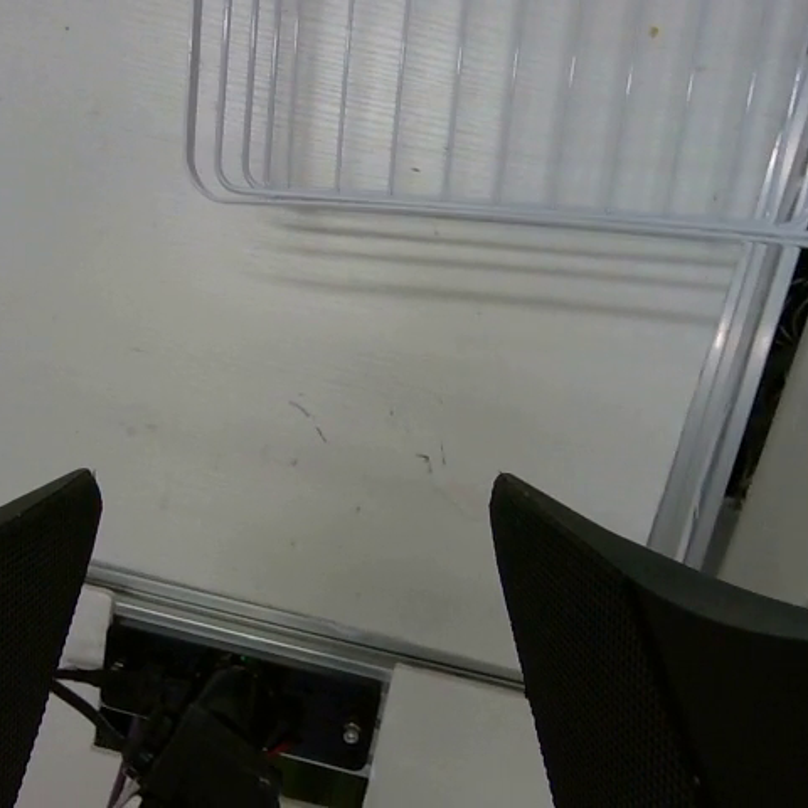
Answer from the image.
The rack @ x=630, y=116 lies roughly 33.7 cm from the fingertips.
